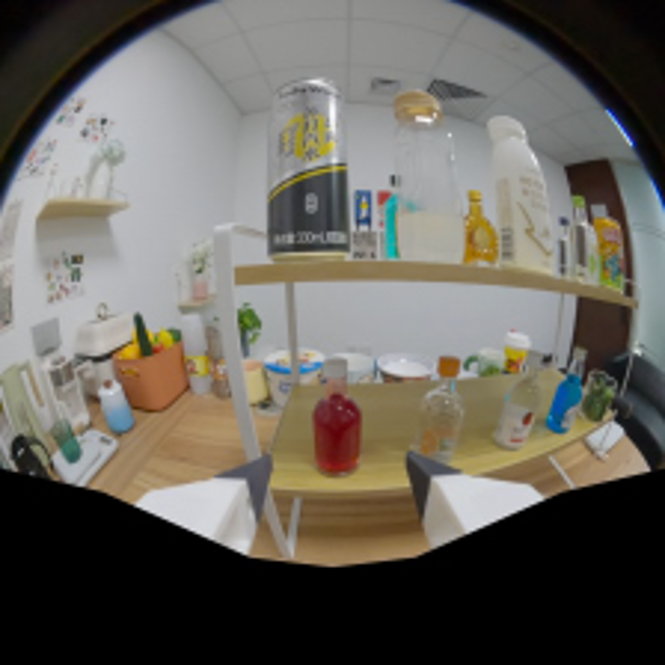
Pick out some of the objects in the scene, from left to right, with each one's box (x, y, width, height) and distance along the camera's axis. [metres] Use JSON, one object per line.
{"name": "orange storage basket", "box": [113, 341, 77, 72], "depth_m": 0.510}
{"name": "white plastic bottle", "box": [181, 315, 33, 80], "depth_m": 0.623}
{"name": "black silver beverage can", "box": [267, 77, 83, 184], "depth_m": 0.127}
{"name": "red liquid bottle", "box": [312, 359, 50, 116], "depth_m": 0.180}
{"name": "white bowl", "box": [377, 353, 59, 30], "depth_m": 0.643}
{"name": "clear glass bottle", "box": [395, 89, 71, 175], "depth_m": 0.138}
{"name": "clear glass bottle", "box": [410, 356, 53, 107], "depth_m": 0.182}
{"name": "yellow liquid bottle", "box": [463, 190, 36, 74], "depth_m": 0.247}
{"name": "white plastic bottle", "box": [487, 116, 68, 160], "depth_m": 0.139}
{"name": "clear glass bottle", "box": [493, 350, 59, 101], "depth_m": 0.184}

